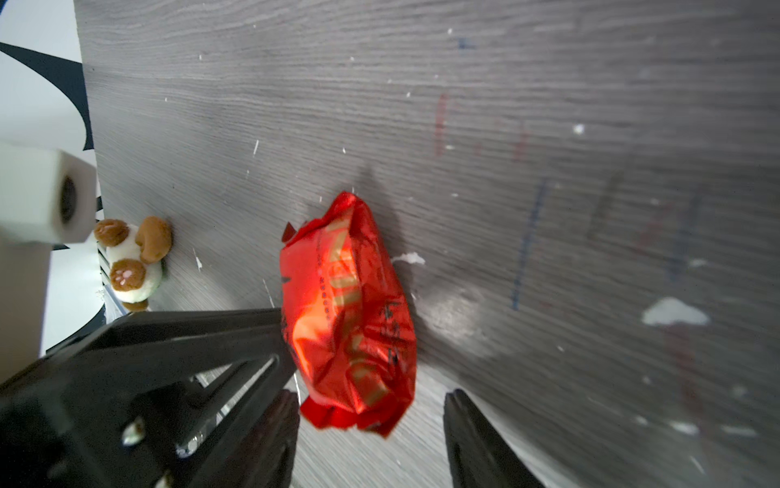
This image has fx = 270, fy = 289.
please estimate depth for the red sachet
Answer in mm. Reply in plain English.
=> About 96 mm from the camera.
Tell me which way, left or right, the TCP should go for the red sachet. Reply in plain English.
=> From what I can see, left.
